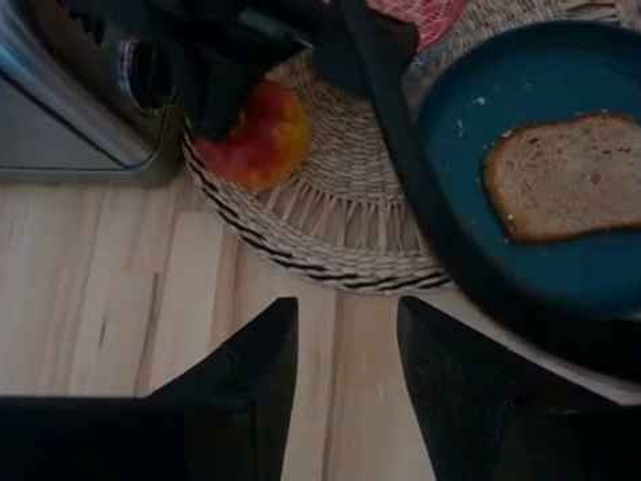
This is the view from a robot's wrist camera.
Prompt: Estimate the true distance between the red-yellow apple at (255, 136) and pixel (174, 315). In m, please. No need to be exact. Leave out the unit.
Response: 0.15

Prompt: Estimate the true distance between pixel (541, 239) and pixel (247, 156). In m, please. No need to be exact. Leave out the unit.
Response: 0.20

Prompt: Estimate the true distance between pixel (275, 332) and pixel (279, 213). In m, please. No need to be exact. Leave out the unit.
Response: 0.25

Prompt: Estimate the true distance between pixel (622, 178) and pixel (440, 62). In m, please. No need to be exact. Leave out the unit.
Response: 0.15

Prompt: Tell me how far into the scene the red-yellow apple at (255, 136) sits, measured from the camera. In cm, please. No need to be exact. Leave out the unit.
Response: 27

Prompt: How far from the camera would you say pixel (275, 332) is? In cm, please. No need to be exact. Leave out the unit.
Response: 8

